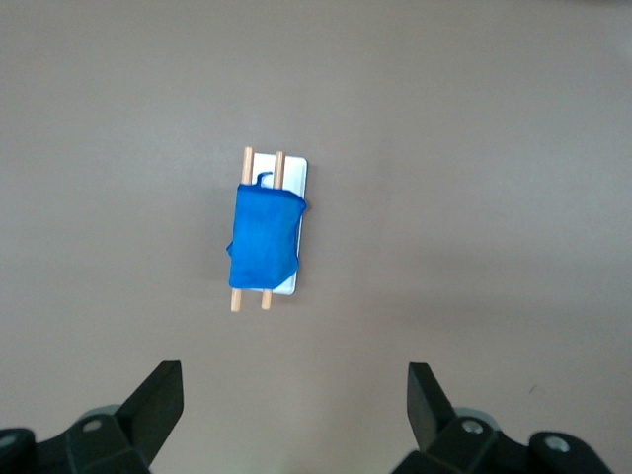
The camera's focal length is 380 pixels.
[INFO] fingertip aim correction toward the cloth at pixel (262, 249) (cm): left: 7.4; up: 1.5
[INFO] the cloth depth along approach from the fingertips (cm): 40.3
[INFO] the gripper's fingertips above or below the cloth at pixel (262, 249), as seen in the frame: below
